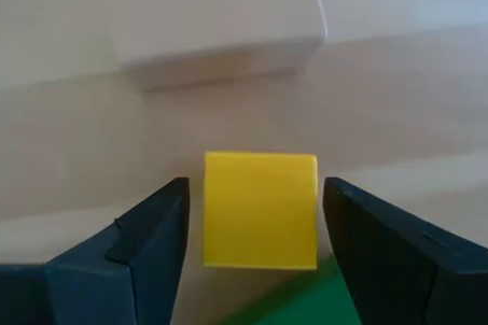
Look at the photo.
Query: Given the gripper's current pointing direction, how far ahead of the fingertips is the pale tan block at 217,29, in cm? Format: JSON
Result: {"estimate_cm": 0.9}
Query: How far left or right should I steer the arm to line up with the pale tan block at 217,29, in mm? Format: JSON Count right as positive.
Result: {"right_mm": -11}
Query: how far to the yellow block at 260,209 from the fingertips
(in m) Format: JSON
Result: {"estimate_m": 0.016}
